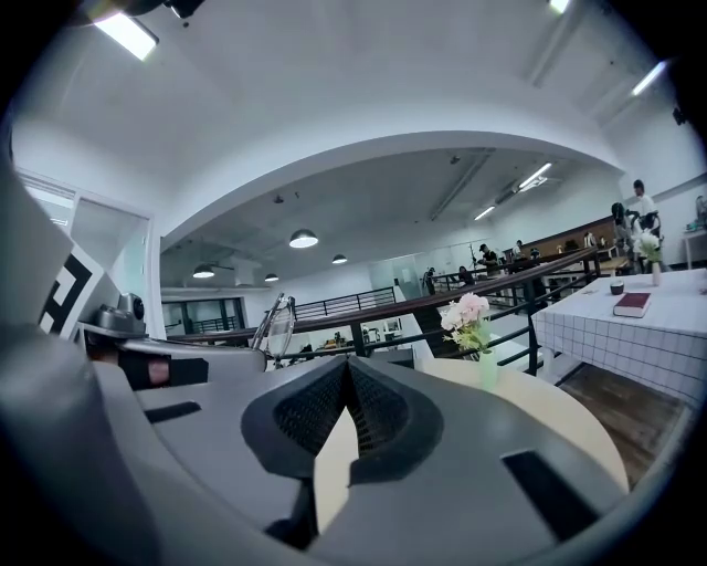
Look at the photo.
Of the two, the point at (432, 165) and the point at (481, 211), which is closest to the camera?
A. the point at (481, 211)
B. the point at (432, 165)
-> B
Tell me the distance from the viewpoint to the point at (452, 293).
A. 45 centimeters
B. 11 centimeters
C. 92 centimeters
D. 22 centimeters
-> C
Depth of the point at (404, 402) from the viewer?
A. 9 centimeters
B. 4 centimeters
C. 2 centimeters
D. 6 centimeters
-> D
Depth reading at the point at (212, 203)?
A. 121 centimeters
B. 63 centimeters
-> A
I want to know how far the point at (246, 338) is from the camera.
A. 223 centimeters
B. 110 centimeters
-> B
